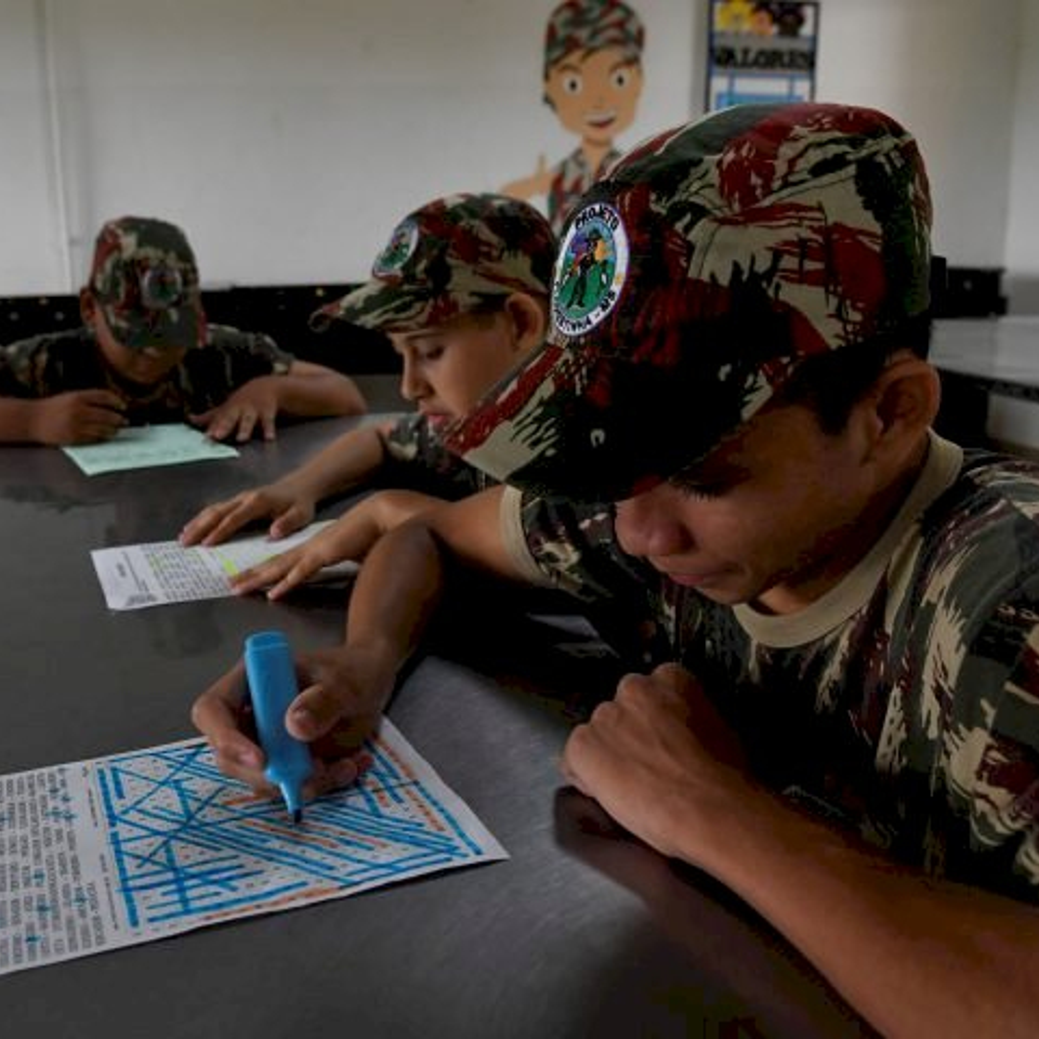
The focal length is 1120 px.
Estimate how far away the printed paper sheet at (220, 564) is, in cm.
114.0
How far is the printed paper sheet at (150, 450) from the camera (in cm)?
177.7
